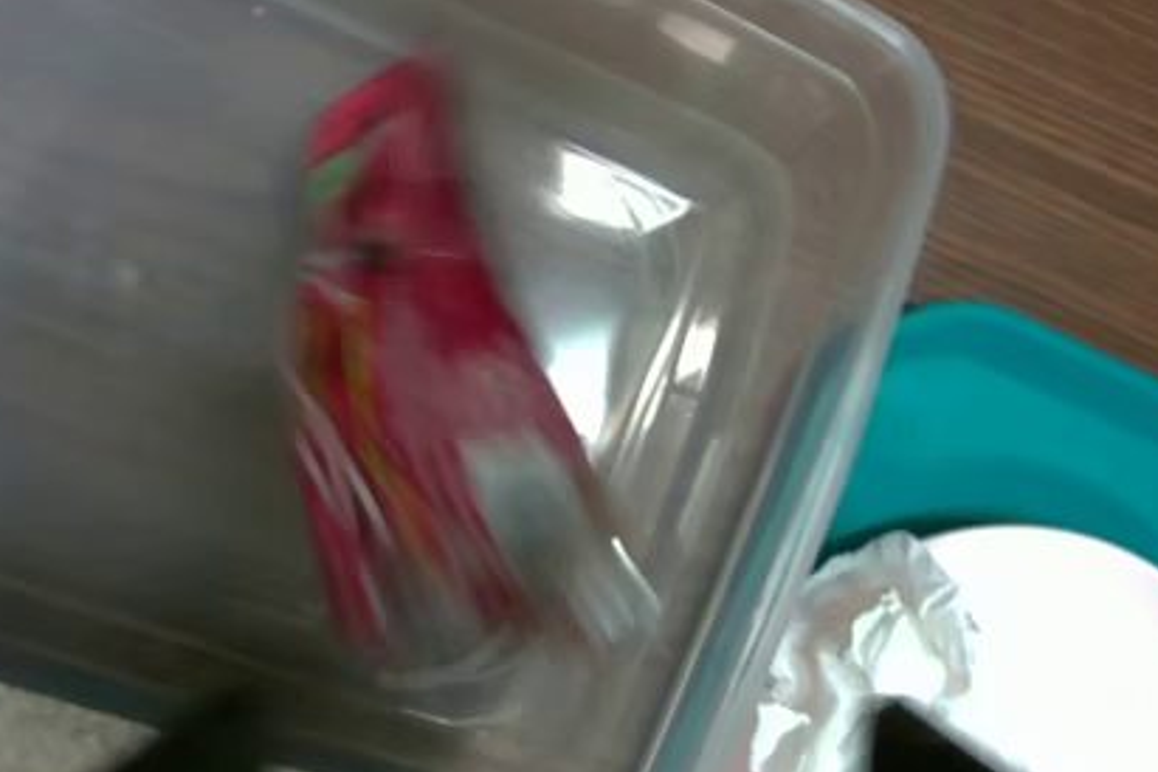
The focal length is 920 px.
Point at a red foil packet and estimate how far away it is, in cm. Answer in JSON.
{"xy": [415, 381], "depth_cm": 22.1}
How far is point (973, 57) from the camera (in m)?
0.276
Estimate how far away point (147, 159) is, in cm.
23.5
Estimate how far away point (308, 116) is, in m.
0.241
